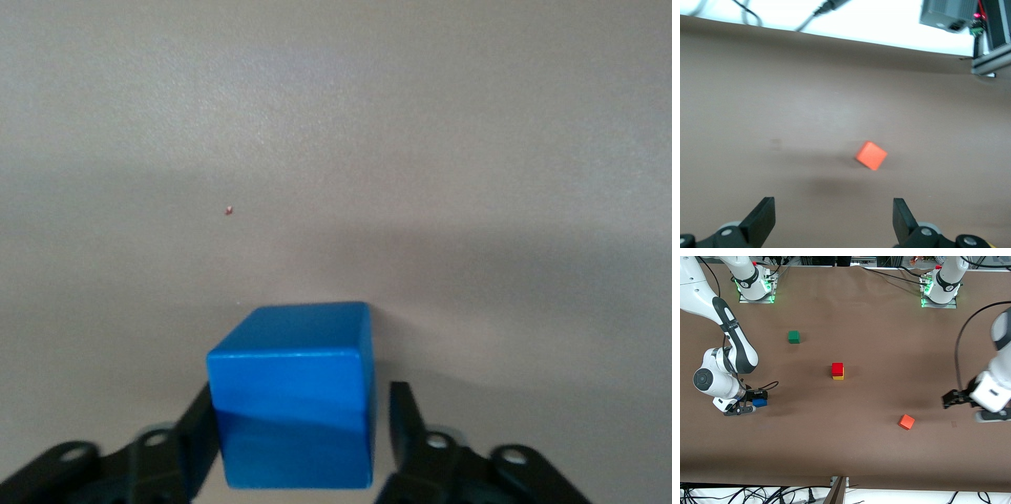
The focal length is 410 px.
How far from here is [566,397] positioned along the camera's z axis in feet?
0.55

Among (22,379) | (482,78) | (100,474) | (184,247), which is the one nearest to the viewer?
(100,474)

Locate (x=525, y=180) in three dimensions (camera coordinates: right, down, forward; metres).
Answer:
(0.072, -0.028, 0.155)

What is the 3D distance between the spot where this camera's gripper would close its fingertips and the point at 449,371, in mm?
59

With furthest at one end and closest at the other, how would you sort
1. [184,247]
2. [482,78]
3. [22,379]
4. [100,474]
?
[22,379] > [184,247] > [482,78] > [100,474]

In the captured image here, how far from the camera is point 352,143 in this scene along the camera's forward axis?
159mm

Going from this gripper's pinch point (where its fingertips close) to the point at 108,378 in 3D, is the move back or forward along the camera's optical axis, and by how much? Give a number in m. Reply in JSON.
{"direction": "forward", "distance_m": 0.027}

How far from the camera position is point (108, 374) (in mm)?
191

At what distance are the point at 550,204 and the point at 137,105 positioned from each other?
0.17 meters

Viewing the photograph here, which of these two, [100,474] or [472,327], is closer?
[100,474]

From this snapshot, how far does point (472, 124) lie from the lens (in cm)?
15.3

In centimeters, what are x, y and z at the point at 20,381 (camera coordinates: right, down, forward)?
(-15.5, 6.3, 19.7)

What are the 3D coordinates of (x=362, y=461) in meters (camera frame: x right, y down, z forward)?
(0.008, 0.066, 0.129)

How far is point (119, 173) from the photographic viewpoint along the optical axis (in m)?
0.17

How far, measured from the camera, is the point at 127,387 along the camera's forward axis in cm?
19.0

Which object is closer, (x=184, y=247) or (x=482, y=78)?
(x=482, y=78)

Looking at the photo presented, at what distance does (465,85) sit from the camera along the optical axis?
15.1cm

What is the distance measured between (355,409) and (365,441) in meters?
0.01

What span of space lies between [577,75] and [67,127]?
0.20 m

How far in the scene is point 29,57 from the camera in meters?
0.17

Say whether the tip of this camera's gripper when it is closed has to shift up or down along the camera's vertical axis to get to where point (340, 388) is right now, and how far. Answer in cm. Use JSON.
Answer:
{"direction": "up", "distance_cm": 1.8}

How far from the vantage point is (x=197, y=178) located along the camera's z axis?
169mm

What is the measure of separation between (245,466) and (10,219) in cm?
15.3

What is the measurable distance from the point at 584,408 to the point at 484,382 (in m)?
0.04

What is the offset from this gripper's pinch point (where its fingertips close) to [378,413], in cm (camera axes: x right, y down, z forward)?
(2.8, 1.1, 1.5)

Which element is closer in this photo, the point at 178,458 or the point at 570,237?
the point at 178,458

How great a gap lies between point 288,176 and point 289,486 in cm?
11.3
